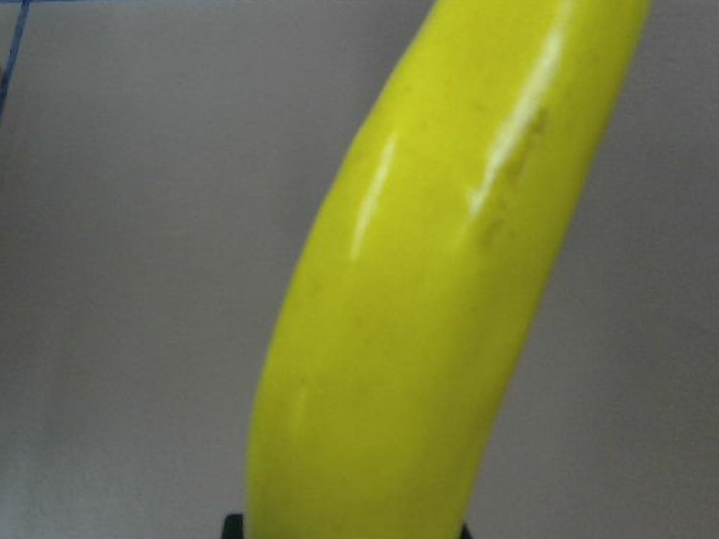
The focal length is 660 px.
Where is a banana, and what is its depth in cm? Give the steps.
Location: (421, 273)
Edges: (340, 169), (559, 249)
Size in pixels = √((559 − 340)² + (249 − 169)²) = 233 px
Physical size ≈ 4.0 cm
Depth = focal length × physical size / size in pixels = 660 × 4.0 / 233 = 11.3 cm
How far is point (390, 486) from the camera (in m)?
0.107
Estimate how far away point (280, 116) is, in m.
0.414
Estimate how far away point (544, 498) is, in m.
0.307
